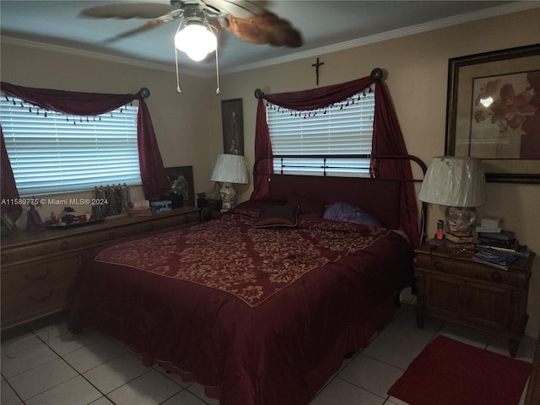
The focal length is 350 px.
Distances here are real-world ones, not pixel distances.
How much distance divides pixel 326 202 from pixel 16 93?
3.05m

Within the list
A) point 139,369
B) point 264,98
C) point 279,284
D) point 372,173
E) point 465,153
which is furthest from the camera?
point 264,98

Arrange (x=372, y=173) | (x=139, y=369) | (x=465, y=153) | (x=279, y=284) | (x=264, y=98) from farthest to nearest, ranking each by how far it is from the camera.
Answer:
(x=264, y=98) → (x=372, y=173) → (x=465, y=153) → (x=139, y=369) → (x=279, y=284)

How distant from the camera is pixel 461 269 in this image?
2521 millimetres

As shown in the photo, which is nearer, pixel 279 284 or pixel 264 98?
pixel 279 284

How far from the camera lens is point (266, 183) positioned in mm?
4246

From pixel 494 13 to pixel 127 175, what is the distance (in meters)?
3.77

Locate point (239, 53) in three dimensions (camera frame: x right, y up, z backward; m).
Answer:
(-0.33, 1.58, -3.67)

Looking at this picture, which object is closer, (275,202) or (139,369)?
(139,369)

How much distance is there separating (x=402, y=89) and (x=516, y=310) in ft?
6.57

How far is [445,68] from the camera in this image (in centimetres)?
290

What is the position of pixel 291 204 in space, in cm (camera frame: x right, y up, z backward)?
(22, -2, -356)

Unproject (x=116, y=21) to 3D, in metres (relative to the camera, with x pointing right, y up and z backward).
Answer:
(-1.19, 1.39, -2.66)

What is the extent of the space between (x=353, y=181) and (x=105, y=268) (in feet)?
7.76

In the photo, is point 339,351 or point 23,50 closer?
point 339,351

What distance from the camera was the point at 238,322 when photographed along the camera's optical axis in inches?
65.7

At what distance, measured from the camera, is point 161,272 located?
220 cm

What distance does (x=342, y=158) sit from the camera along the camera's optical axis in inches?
142

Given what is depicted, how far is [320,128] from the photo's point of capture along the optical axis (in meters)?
3.75

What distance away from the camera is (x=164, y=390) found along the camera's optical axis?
2184 mm

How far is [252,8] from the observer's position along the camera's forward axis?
2391mm

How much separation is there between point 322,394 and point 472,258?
1408 millimetres

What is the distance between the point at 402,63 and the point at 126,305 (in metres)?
3.01
